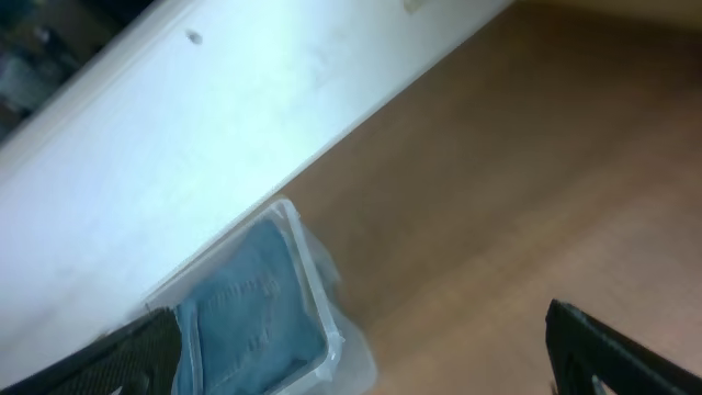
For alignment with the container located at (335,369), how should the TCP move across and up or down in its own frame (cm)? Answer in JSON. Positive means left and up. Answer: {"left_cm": 1.4, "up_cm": -23.9}
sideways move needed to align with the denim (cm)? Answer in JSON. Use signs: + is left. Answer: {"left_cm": 12.7}
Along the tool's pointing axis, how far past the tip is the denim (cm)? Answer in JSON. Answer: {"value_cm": 26.8}
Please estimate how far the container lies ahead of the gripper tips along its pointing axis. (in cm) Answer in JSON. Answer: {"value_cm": 18.3}
